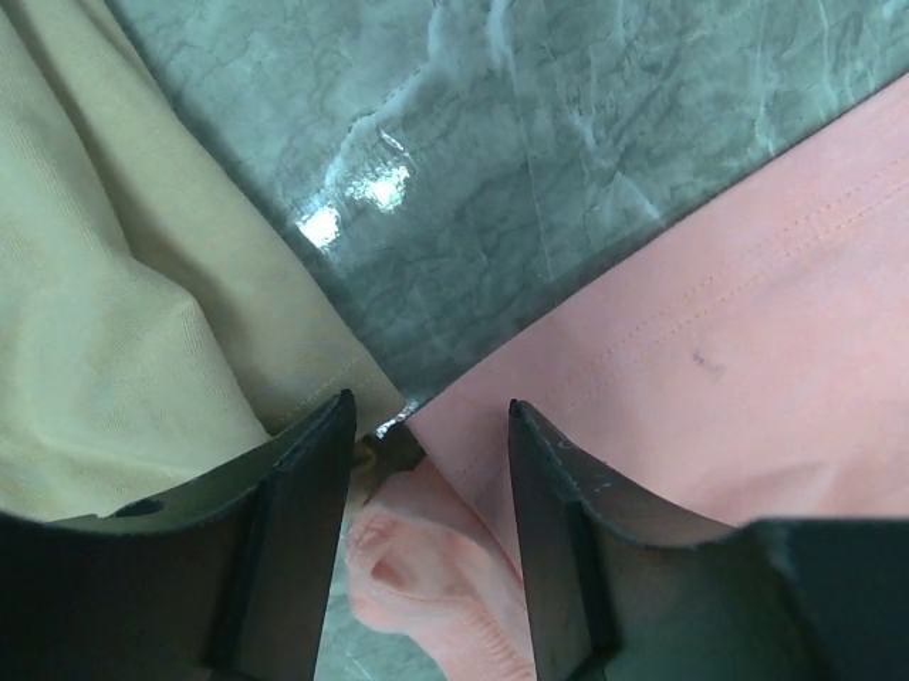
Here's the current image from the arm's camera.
> Which way should I jog the tool to line it up with the pink cloth seen at column 730, row 365, left or right?
right
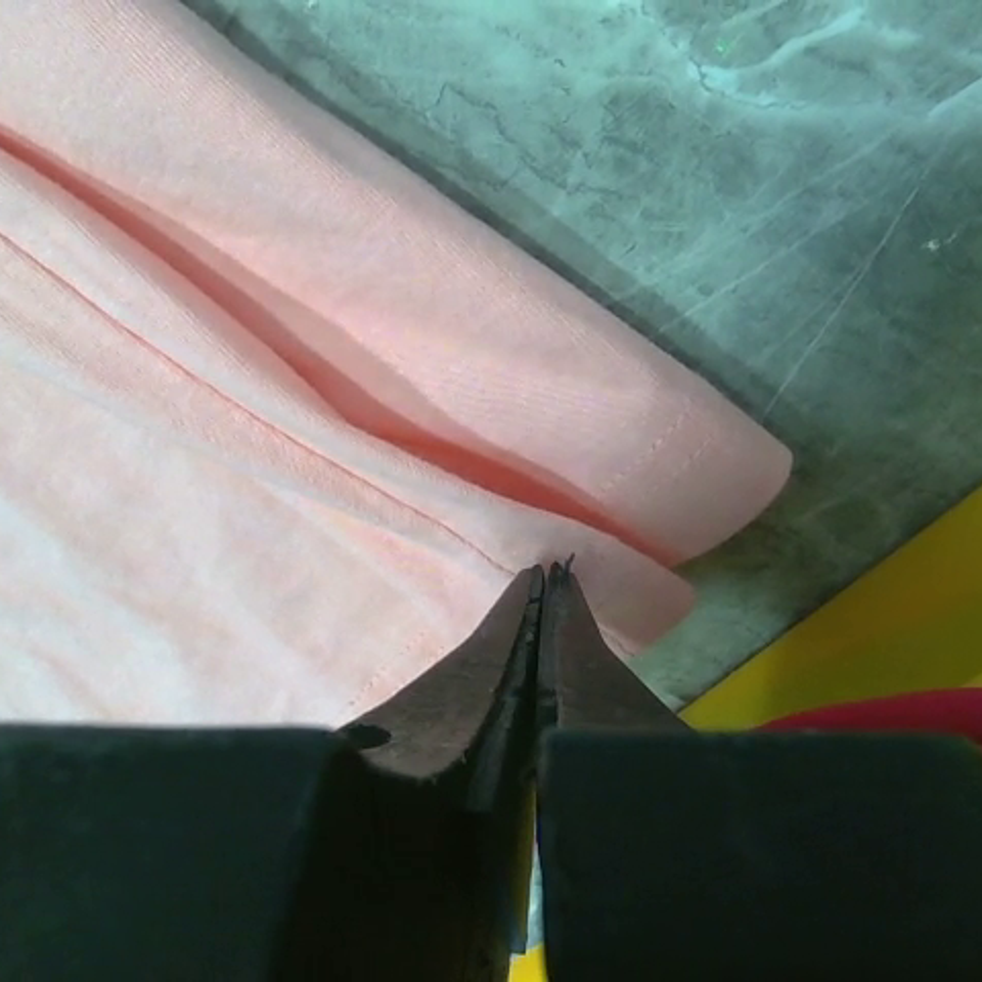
> Which way should I jog the tool to line it up with the pink cloth seen at column 252, row 414, left or right?
left
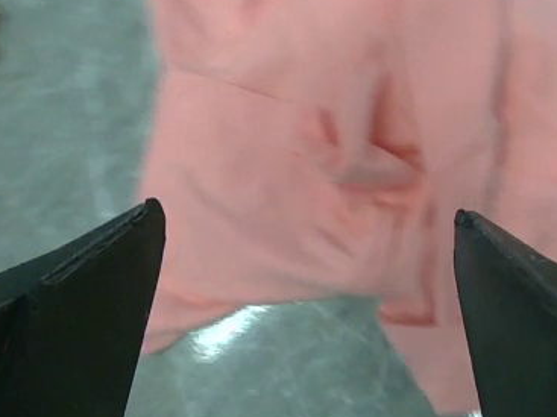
> Which way should I jog the tool to line it up with the pink cloth seen at column 374, row 78, left or right?
right
